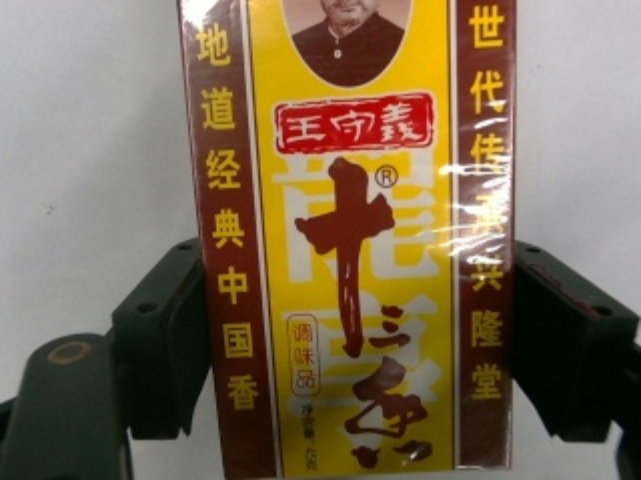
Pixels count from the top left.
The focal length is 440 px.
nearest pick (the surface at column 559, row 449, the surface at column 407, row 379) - the surface at column 407, row 379
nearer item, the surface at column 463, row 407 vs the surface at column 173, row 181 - the surface at column 463, row 407
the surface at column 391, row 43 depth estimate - 6.8 centimetres
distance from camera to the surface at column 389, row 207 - 7.2 centimetres
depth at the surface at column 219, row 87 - 7.0 centimetres
